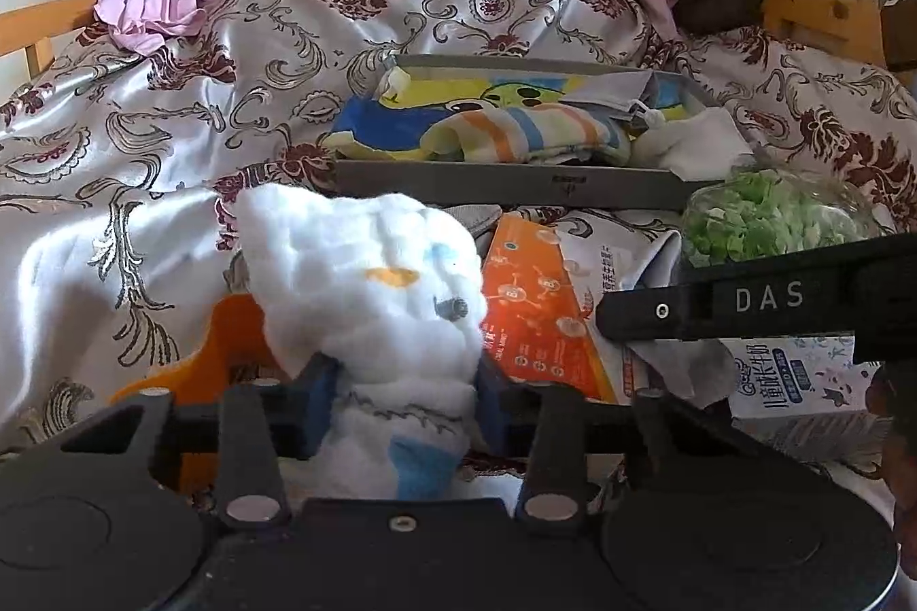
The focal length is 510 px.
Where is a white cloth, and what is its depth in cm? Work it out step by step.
Pixel: (372, 285)
Edges: (272, 351), (480, 323)
Size in pixels = sqrt((480 - 272)**2 + (351 - 323)**2) = 210 px
Physical size ~ 5.8 cm
Distance from the camera = focal length * physical size / size in pixels = 510 * 5.8 / 210 = 14.1 cm
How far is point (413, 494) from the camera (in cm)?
11.1
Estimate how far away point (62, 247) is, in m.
0.211
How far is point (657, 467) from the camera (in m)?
0.065
